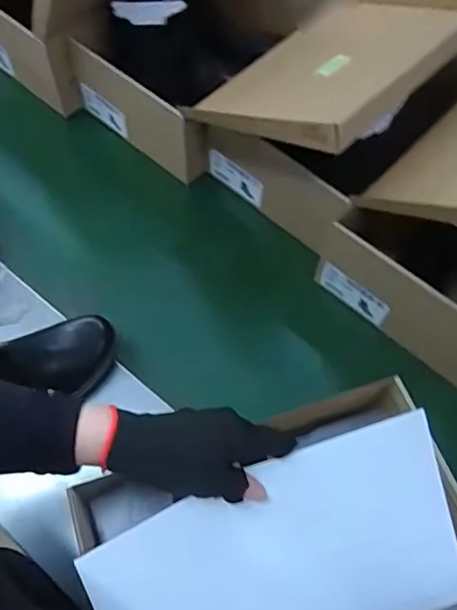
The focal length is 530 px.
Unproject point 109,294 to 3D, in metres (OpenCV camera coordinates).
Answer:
(-0.185, -0.013, 0.814)

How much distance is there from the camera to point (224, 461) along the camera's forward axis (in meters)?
0.41

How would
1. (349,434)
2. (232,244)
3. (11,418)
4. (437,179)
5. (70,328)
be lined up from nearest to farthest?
1. (11,418)
2. (349,434)
3. (70,328)
4. (437,179)
5. (232,244)

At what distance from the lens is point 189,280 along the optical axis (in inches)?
32.29

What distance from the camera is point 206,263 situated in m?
0.82

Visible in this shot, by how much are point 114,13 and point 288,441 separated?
2.289ft

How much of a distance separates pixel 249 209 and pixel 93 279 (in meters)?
0.26

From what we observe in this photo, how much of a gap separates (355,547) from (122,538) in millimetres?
205

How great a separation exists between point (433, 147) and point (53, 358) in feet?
1.85

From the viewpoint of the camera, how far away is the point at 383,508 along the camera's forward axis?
0.45 meters

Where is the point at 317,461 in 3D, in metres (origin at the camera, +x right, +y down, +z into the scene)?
(0.071, 0.129, 0.426)

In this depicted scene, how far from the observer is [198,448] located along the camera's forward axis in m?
0.41

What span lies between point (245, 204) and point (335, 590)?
567 mm

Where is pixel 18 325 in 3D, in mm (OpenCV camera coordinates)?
(-279, 29, 689)

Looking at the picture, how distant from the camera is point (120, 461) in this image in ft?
1.28

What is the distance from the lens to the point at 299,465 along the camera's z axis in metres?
0.42

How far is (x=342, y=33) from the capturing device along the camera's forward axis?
2.779ft

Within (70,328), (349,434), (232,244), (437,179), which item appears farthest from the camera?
(232,244)

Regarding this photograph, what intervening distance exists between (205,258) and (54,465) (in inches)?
19.42

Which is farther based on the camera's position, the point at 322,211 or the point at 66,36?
the point at 66,36

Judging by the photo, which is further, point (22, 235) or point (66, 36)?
point (66, 36)

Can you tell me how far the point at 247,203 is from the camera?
839 millimetres

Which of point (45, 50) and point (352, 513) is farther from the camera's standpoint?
point (45, 50)
